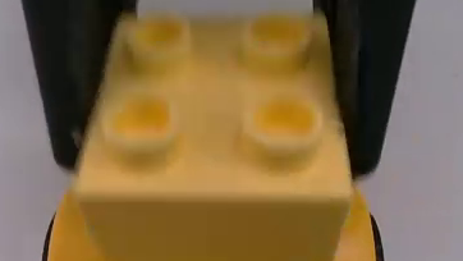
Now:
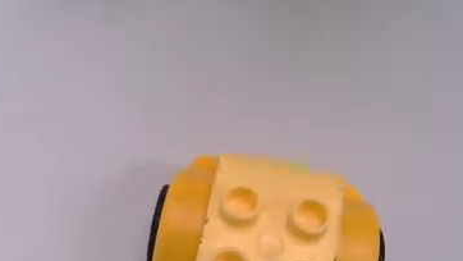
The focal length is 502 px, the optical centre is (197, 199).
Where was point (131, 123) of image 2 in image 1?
[32, 146]
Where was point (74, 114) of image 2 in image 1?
out of view
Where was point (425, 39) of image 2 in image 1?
hidden
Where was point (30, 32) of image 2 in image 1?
out of view
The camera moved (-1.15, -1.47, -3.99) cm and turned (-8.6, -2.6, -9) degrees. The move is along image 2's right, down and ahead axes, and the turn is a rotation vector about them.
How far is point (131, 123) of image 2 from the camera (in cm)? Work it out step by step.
Same point in image 1: (32, 146)
Lens distortion: small
Without the rotation = (32, 146) rotated by (8.6, 2.6, 9) degrees = (69, 45)
Shift in y = 45 - 123 = -78 px
Pixels from centre = 45 - 199 = -154 px
Depth = (focal length * move down - pixels from centre * move ahead) / shift = (502 * (-1.47) - (-154) * (-3.99)) / (-78) = (-737.94 - 614.46) / (-78) = -1352.4 / (-78) = 17.3 cm
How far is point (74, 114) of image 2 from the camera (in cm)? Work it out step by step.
Same point in image 1: out of view, so can't triangulate
Estimated depth ~ 17.6 cm
